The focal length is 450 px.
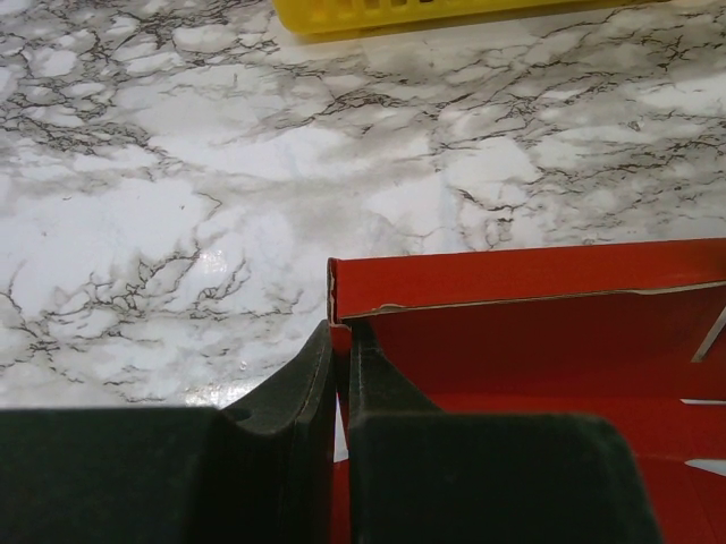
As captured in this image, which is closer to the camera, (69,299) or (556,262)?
(556,262)

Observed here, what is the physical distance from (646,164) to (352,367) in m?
0.19

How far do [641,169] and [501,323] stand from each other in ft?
0.42

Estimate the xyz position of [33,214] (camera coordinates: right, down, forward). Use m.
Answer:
(-0.174, -0.033, 0.229)

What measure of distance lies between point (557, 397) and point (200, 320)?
15.5 centimetres

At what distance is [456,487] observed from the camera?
0.03 m

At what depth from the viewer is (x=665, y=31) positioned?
23.6 cm

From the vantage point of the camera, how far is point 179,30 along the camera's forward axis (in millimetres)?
269

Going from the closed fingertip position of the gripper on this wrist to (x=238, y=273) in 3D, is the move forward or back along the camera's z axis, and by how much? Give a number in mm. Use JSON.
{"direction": "forward", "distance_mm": 58}

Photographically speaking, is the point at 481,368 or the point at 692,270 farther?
the point at 481,368

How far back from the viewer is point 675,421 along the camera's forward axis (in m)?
0.17

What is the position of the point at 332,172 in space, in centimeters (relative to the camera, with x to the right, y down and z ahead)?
(-1.7, -5.2, 22.2)

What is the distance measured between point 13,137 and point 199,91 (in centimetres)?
10.9

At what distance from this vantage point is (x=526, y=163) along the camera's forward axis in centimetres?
21.4

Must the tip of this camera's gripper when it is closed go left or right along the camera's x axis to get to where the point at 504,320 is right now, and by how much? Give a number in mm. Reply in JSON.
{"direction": "right", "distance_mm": 50}

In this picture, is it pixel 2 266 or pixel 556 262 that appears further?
pixel 2 266

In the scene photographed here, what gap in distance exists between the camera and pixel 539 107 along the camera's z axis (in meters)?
0.23

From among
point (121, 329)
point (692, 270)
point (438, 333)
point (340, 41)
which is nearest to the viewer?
point (692, 270)

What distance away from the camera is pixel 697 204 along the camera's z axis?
199 mm

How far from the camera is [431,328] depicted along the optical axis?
142 millimetres

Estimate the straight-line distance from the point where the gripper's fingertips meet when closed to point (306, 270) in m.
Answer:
0.06

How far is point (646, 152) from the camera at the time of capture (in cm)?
21.1

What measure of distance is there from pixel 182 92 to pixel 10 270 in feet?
0.42

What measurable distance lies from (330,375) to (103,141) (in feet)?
0.72

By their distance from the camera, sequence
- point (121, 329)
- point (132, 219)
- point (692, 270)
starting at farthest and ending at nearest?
point (132, 219)
point (121, 329)
point (692, 270)

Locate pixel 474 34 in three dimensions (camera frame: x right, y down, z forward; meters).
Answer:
(0.061, -0.136, 0.247)

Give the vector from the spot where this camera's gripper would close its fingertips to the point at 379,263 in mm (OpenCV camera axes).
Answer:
(10, -23, -26)
